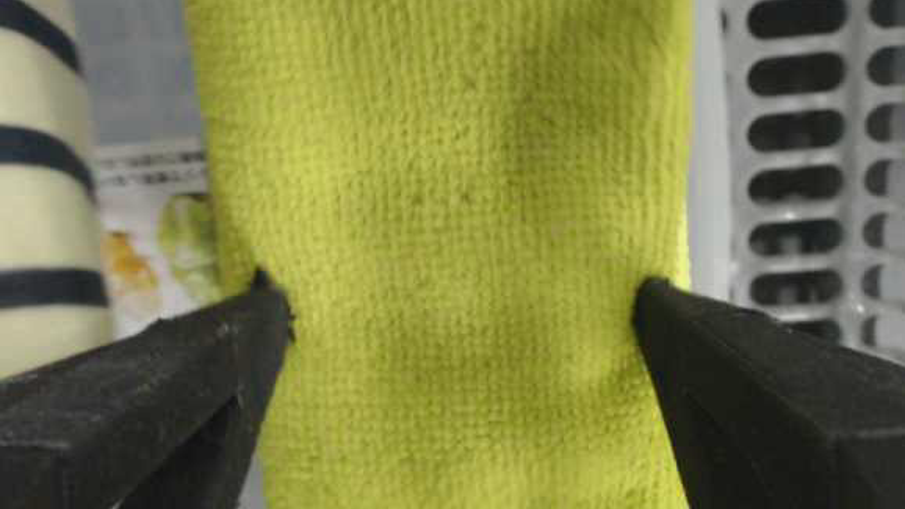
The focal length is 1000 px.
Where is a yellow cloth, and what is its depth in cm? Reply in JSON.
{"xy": [447, 209], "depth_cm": 15.7}
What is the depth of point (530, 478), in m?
0.146
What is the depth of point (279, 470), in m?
0.152
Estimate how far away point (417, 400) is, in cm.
14.3
